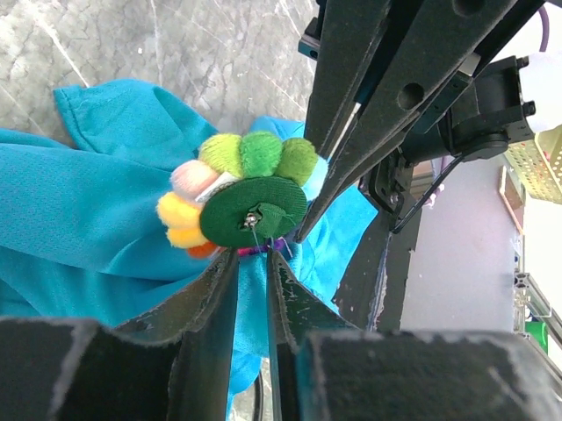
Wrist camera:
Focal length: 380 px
Please say which way the garment @ (32, 239) must be moved horizontally for it to be centred in this photo. right
To get the garment @ (32, 239) over to the small multicoloured brooch, would it have to go right or left in the image? right
